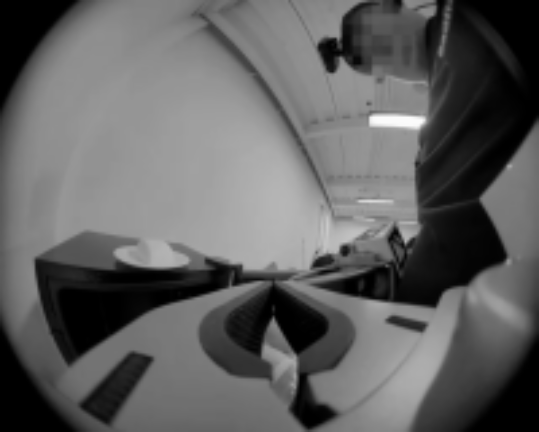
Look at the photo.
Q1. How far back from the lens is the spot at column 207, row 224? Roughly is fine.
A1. 0.77 m

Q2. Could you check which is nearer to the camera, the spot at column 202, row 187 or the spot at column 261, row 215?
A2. the spot at column 202, row 187

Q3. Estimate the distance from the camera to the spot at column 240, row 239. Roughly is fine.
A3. 1.02 m

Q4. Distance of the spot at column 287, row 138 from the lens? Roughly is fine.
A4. 1.69 m

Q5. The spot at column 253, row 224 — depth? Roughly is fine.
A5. 1.16 m

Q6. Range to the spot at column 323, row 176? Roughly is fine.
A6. 3.03 m

